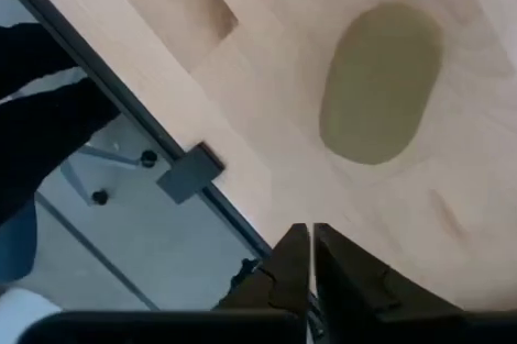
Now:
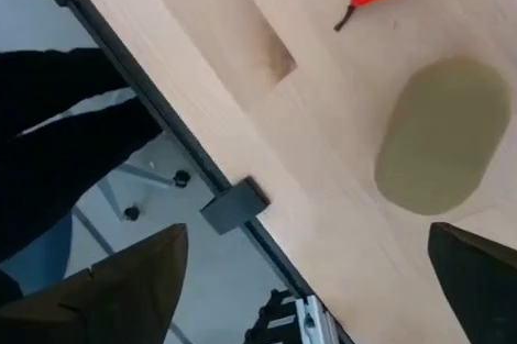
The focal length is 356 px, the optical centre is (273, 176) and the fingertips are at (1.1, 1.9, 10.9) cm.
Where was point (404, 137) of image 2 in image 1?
[341, 87]
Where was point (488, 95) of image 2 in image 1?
[420, 40]
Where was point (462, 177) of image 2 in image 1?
[399, 123]
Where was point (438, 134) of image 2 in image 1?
[373, 81]
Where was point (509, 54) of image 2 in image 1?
out of view
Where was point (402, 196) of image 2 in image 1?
[346, 147]
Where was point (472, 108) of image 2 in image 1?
[403, 52]
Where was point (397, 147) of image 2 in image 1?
[336, 97]
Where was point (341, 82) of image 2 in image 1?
[283, 37]
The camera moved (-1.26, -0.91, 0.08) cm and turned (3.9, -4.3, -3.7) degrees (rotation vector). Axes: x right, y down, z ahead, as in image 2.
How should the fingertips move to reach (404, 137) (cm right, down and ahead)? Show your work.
Match in image 1: (341, 87)
Lens distortion: small
With the camera's turn undone = (341, 87) rotated by (-3.9, 4.3, 3.7) degrees = (373, 116)
Parallax in x = 373 − 404 = -31 px
Pixels from centre = 373 − 273 = 100 px
Depth = (focal length × move right − pixels from centre × move ahead) / parallax = (356 × (-1.26) − 100 × 0.08) / (-31) = (-448.56 − 8) / (-31) = -456.56 / (-31) = 14.7 cm
Right of the camera = (x − centre x) × depth / focal length = (404 − 273) × 14.7 / 356 = 5.4 cm
Down from the camera = (y − centre y) × depth / focal length = (137 − 176) × 14.7 / 356 = -1.6 cm
Offset = (right, down, depth) − fingertips = (5.4, -1.6, 14.7) − (1.1, 1.9, 10.9) = (4.3, -3.5, 3.8) cm
Between the fingers? no
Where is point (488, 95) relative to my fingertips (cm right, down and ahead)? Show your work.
Match in image 1: (420, 40)
Lens distortion: small
With the camera's turn undone = (420, 40) rotated by (-3.9, 4.3, 3.7) degrees = (456, 74)
Parallax in x = 456 − 488 = -32 px
Pixels from centre = 456 − 273 = 183 px
Depth = (focal length × move right − pixels from centre × move ahead) / parallax = (356 × (-1.26) − 183 × 0.08) / (-32) = (-448.56 − 14.64) / (-32) = -463.2 / (-32) = 14.5 cm
Right of the camera ≈ 8.9 cm
Down from the camera ≈ -3.4 cm
Offset = (right, down, depth) − fingertips = (8.9, -3.4, 14.5) − (1.1, 1.9, 10.9) = (7.8, -5.3, 3.6) cm
Between the fingers? no
